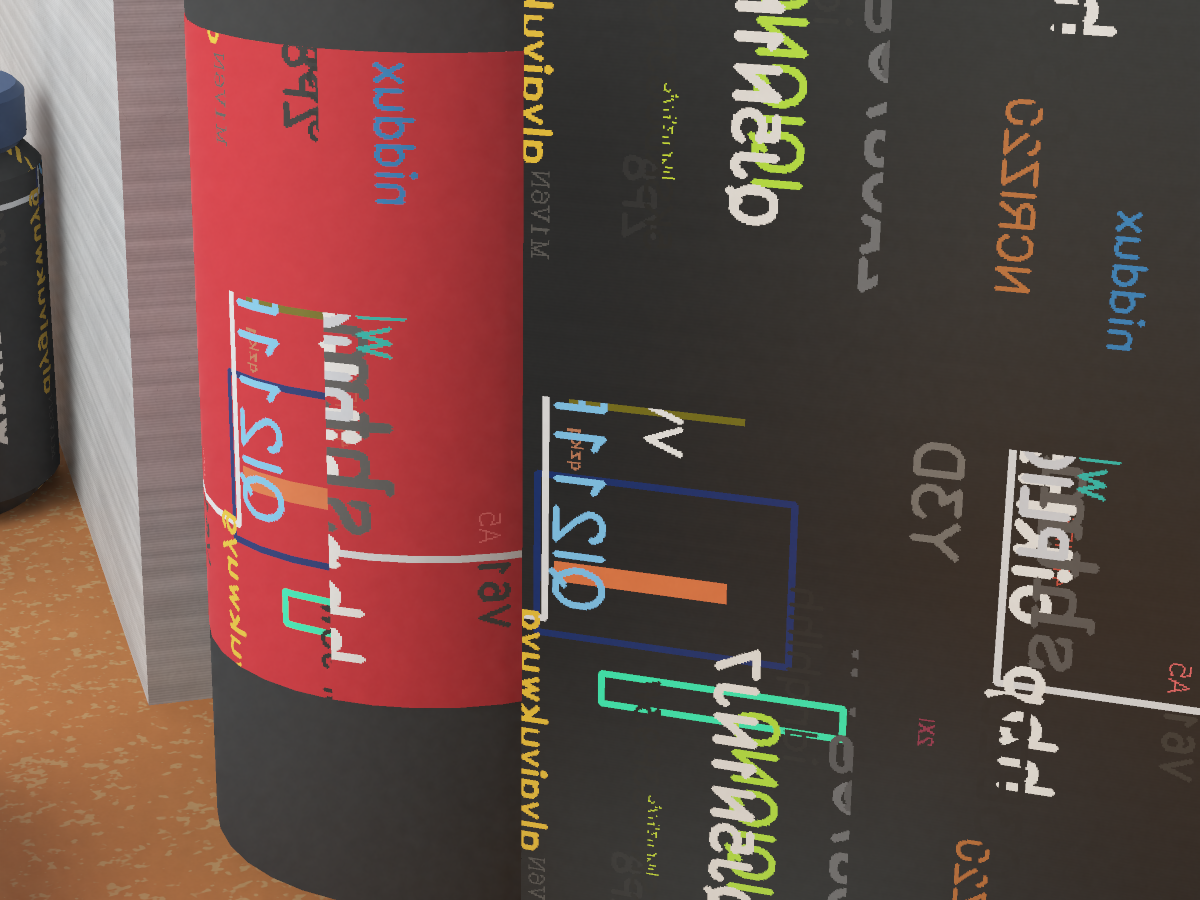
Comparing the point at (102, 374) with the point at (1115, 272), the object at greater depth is the point at (102, 374).
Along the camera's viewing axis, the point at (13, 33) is 72 cm out.
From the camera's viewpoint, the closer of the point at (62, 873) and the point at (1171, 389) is the point at (1171, 389).
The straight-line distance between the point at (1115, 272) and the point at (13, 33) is 51 cm.
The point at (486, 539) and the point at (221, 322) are 6 cm apart.
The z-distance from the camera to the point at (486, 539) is 42 cm.
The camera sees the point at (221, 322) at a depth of 43 cm.
